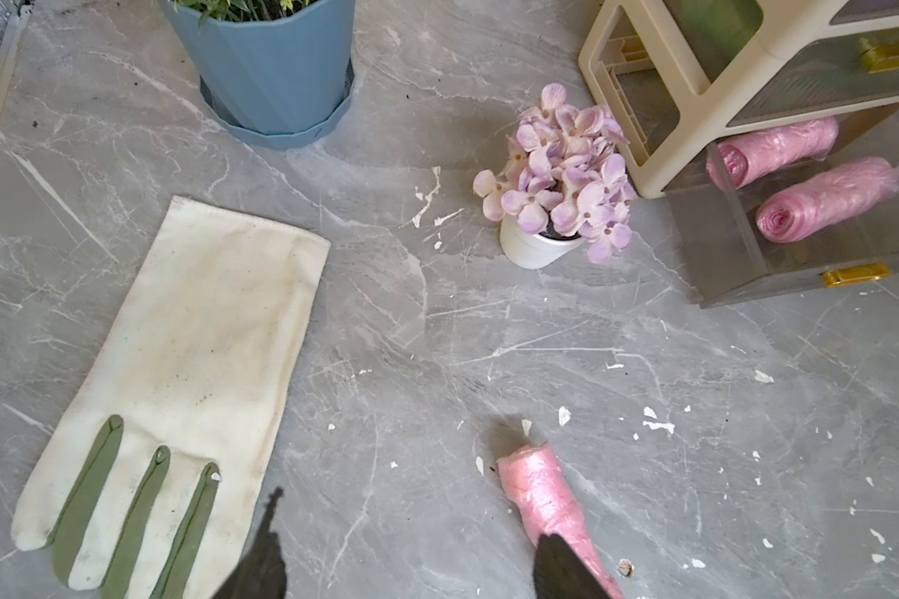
Compare the depth of the pink roll at x=841, y=193 and the white-and-green glove. Which is farther? -> The pink roll, I'd say.
Looking at the white-and-green glove, how wide is it? A rough figure will do. -> Looks like 13 cm.
Please determine how far apart the white-and-green glove at x=141, y=503 and the blue pot at x=276, y=68 are. A rough figure will do. -> Best guess: 27 cm.
Tell me how far into the scene the blue pot at x=276, y=68 sits, measured from the camera. A rough figure will do. -> About 29 cm.
